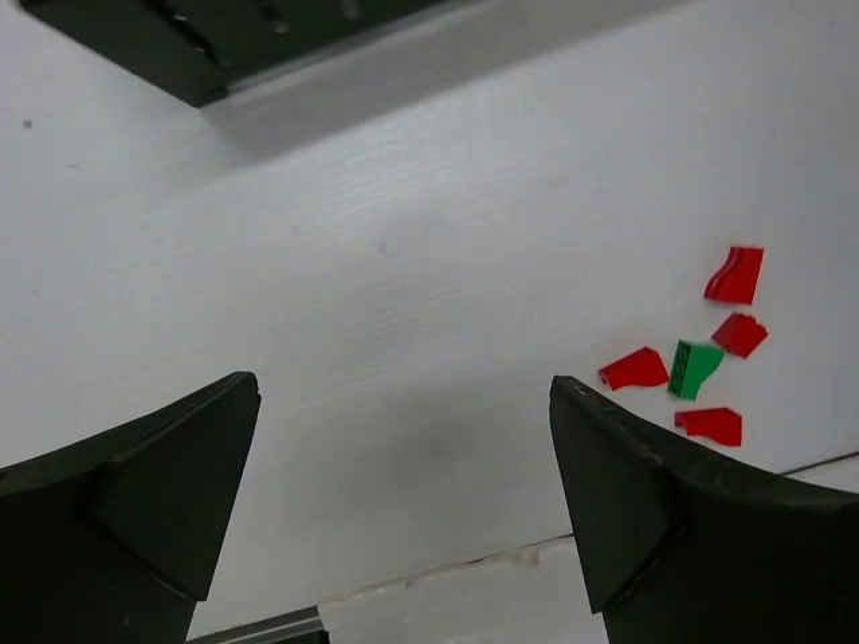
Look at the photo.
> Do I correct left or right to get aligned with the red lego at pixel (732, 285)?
Should be right.
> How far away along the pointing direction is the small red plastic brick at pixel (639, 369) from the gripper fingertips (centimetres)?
Something like 9.2 cm.
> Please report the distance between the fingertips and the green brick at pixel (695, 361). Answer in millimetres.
217 mm.
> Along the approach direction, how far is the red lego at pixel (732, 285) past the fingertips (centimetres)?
11.9 cm from the fingertips.
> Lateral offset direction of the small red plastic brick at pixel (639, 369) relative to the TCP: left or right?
Right for the small red plastic brick at pixel (639, 369).
